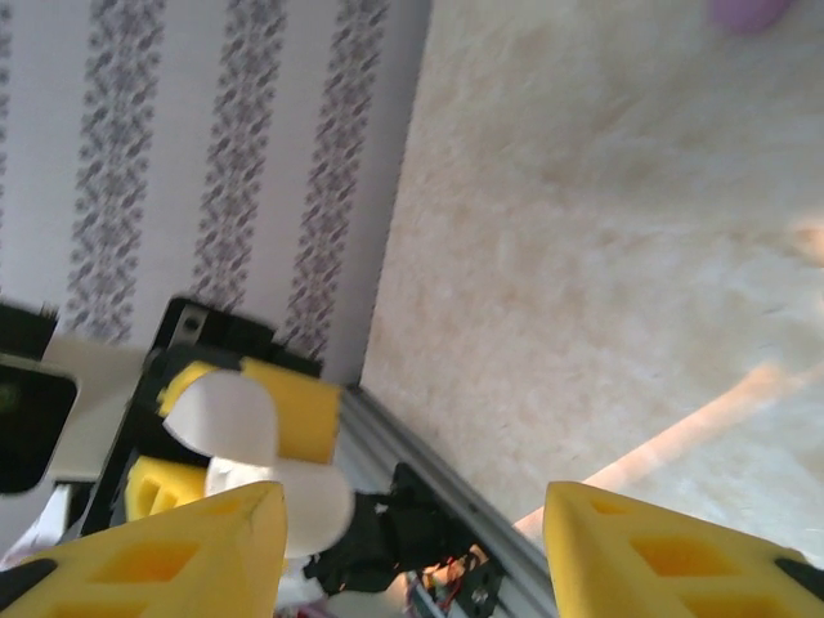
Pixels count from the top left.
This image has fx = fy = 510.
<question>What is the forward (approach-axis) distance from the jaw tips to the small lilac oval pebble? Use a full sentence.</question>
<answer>The gripper's remaining advance to be level with the small lilac oval pebble is 273 mm.</answer>
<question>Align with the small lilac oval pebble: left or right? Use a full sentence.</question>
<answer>To bring the tool in line with the small lilac oval pebble, nudge it right.</answer>
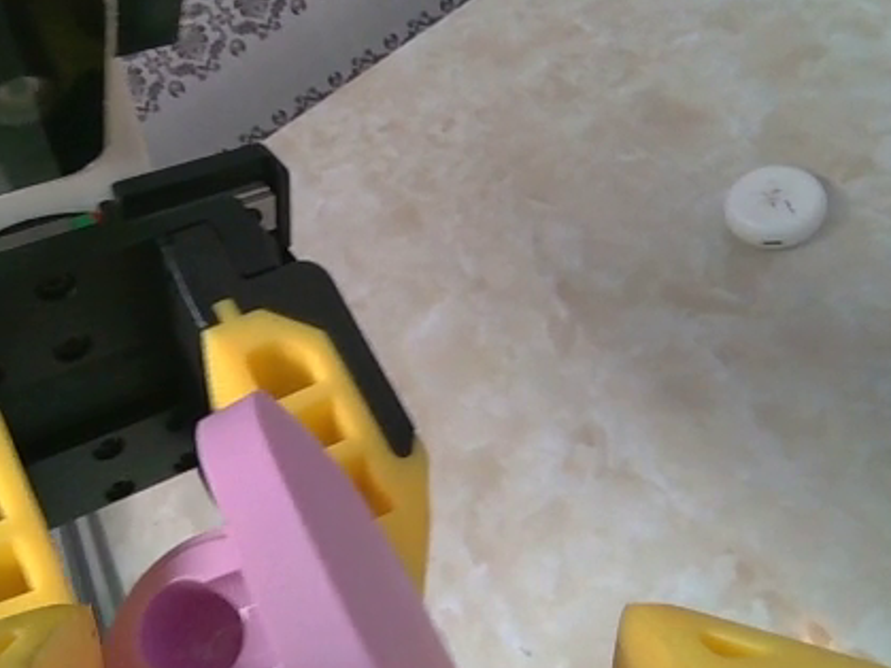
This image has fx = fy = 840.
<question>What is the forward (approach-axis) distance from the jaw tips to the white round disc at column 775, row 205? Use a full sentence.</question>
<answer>The gripper's remaining advance to be level with the white round disc at column 775, row 205 is 352 mm.</answer>
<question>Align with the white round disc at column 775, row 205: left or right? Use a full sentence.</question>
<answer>To bring the tool in line with the white round disc at column 775, row 205, nudge it right.</answer>
